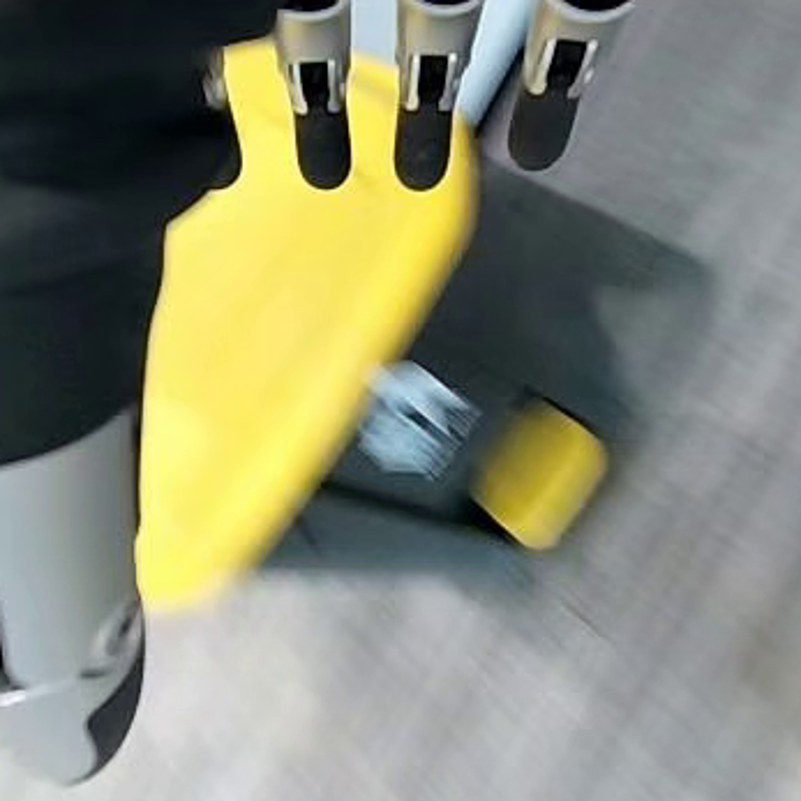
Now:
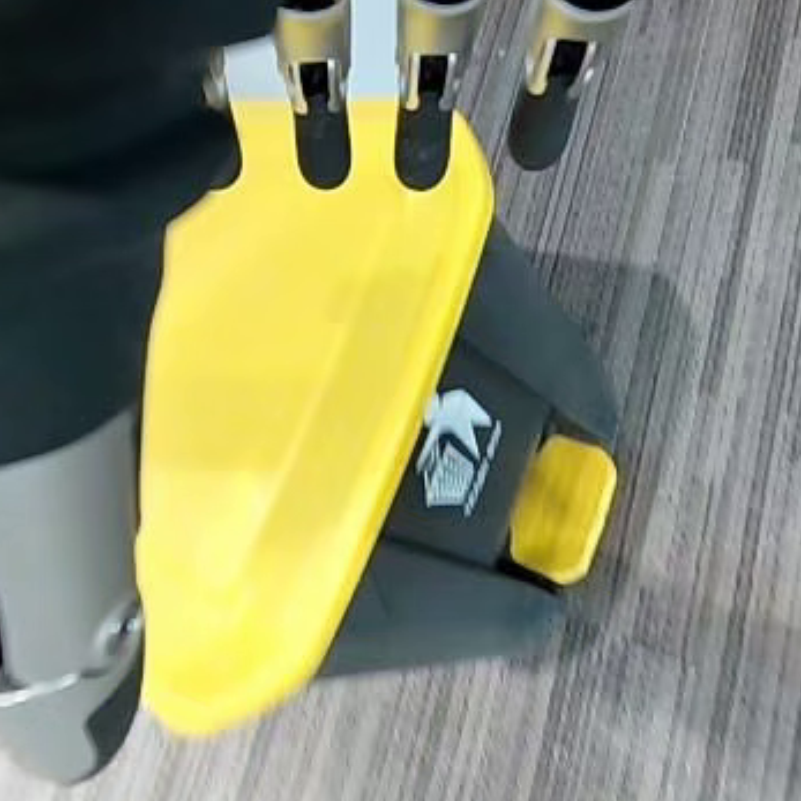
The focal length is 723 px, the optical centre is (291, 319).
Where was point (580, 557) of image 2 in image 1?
[549, 531]
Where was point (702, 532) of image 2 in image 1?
[668, 531]
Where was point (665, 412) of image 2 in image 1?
[668, 410]
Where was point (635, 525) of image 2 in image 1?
[608, 510]
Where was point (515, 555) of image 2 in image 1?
[485, 514]
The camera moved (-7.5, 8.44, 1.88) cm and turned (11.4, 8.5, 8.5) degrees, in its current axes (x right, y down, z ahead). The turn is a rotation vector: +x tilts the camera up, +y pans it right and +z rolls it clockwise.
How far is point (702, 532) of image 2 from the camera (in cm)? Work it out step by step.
Same point in image 1: (668, 531)
Lens distortion: small
With the camera's turn undone = (668, 531) rotated by (-11.4, -8.5, -8.5) degrees = (599, 625)
Shift in x = 599 − 702 = -103 px
Pixels from centre = 599 − 291 = 308 px
Depth = (focal length × move right − pixels from centre × move ahead) ÷ shift = (723 × (-7.5) − 308 × 1.88) ÷ (-103) = (-5422.5 − 579.04) ÷ (-103) = -6001.54 ÷ (-103) = 58.3 cm
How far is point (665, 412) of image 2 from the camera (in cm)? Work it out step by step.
Same point in image 1: (668, 410)
Lens distortion: small
With the camera's turn undone = (668, 410) rotated by (-11.4, -8.5, -8.5) degrees = (571, 502)
Shift in x = 571 − 665 = -94 px
Pixels from centre = 571 − 291 = 280 px
Depth = (focal length × move right − pixels from centre × move ahead) ÷ shift = (723 × (-7.5) − 280 × 1.88) ÷ (-94) = (-5422.5 − 526.4) ÷ (-94) = -5948.9 ÷ (-94) = 63.3 cm
